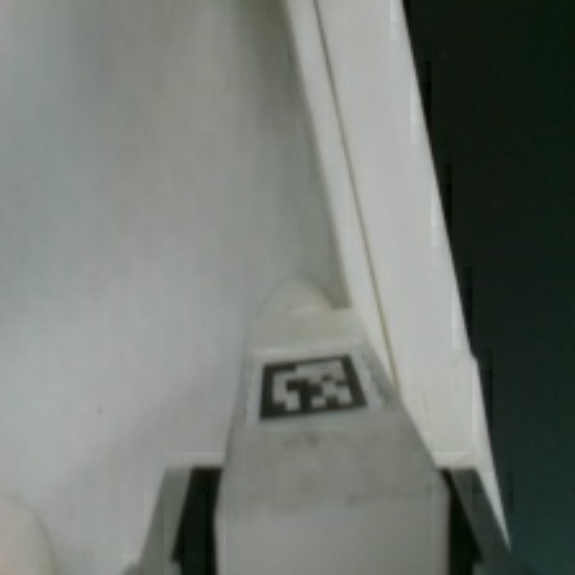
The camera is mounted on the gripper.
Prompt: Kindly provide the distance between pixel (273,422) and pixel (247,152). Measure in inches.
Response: 2.9 inches

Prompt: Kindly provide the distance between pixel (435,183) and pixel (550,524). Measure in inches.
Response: 3.8 inches

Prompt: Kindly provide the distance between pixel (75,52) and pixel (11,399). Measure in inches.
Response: 2.8 inches

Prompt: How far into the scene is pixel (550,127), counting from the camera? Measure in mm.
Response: 135 millimeters

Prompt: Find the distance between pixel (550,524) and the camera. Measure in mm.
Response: 150 millimeters

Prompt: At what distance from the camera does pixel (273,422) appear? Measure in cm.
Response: 7.1 centimeters

